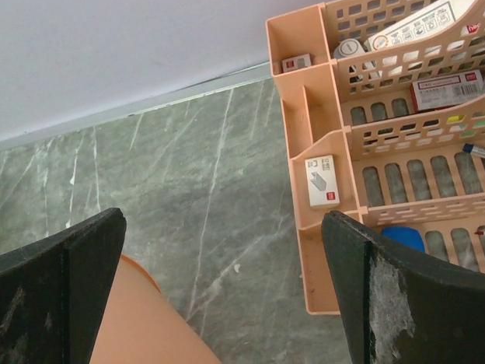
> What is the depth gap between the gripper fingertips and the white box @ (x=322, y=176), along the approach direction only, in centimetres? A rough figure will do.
15 centimetres
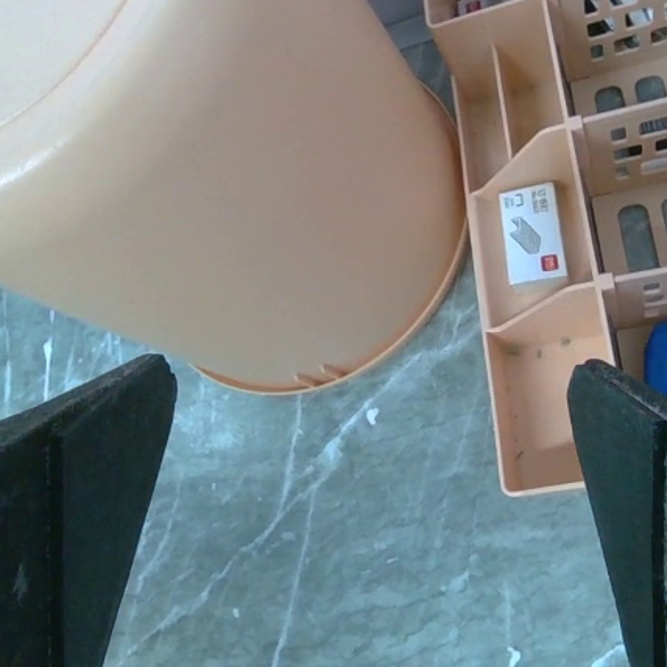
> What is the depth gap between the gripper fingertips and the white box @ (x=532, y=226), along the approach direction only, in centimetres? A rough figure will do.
18 centimetres
